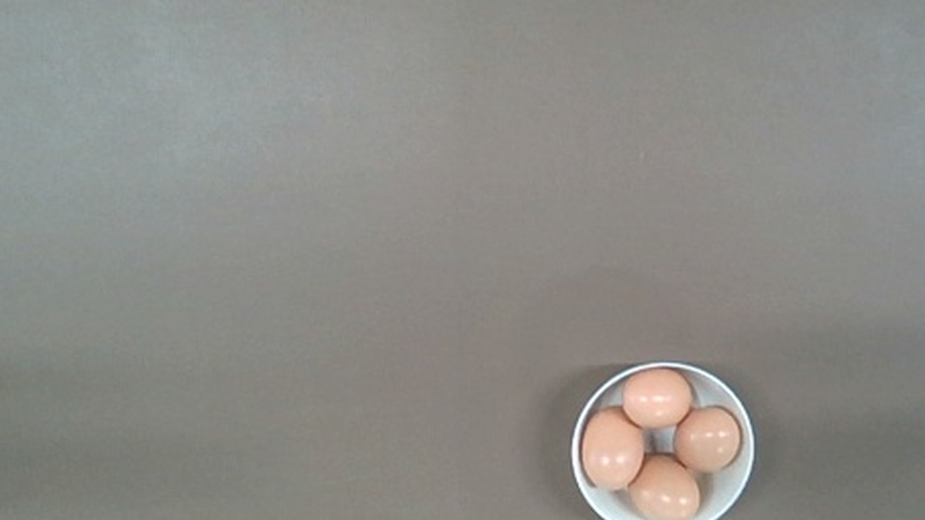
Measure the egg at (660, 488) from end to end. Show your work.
Actual size: about 4.4 cm
Edge pixels: (641, 469), (690, 518)
Size in the image = sqrt((690 - 641)^2 + (518 - 469)^2) = 69 px
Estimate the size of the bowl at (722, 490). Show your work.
Actual size: about 12.0 cm
Edge pixels: (599, 513), (727, 385)
Size in the image = sqrt((727 - 599)^2 + (513 - 385)^2) = 181 px
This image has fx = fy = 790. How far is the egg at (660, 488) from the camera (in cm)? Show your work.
Depth = focal length * actual size / size in the image = 790 * 4.4 / 69 = 50.4 cm
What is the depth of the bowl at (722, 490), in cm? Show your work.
Depth = focal length * actual size / size in the image = 790 * 12.0 / 181 = 52.4 cm
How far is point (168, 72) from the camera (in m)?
0.521
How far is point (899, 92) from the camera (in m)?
0.529
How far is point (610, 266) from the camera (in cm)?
54.2
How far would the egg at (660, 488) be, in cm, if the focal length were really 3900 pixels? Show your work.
Depth = focal length * actual size / size in the image = 3900 * 4.4 / 69 = 248.7 cm
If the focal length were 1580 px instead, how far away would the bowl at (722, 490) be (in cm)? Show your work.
Depth = focal length * actual size / size in the image = 1580 * 12.0 / 181 = 104.8 cm
